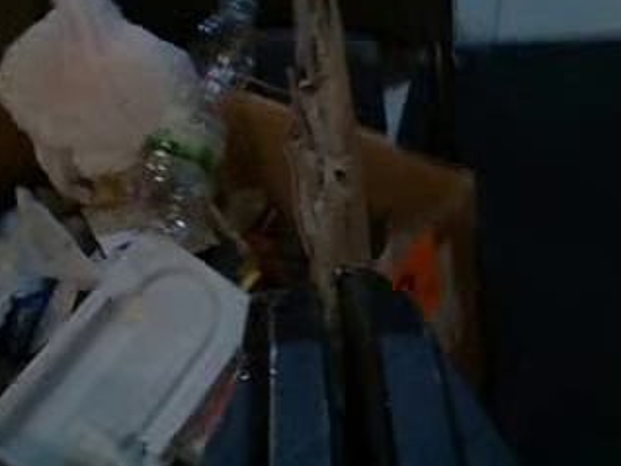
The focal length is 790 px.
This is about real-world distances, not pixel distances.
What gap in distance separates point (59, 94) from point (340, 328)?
462mm

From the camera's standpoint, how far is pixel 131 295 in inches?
18.36

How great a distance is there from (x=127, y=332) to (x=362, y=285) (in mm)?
382

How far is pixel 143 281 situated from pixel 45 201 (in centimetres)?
12.9

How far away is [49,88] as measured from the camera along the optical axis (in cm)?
51.1

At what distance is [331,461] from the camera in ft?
0.24

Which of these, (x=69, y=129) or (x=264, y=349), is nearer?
(x=264, y=349)

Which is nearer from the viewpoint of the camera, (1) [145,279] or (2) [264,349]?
(2) [264,349]

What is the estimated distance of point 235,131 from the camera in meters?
0.52

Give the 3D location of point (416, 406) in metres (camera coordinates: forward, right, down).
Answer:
(0.078, 0.010, 0.017)

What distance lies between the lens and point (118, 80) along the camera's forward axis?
49.9cm

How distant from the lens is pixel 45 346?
45.5 centimetres

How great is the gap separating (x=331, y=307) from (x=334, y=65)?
44mm

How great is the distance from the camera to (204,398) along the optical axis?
1.420ft

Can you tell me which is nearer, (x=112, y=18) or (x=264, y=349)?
(x=264, y=349)

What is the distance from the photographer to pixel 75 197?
54.0cm

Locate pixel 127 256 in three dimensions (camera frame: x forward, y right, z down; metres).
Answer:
(0.476, -0.110, 0.014)

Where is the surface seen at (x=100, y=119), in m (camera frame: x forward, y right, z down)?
(0.508, -0.137, -0.074)

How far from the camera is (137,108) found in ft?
1.65

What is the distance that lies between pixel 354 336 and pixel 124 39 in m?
0.45
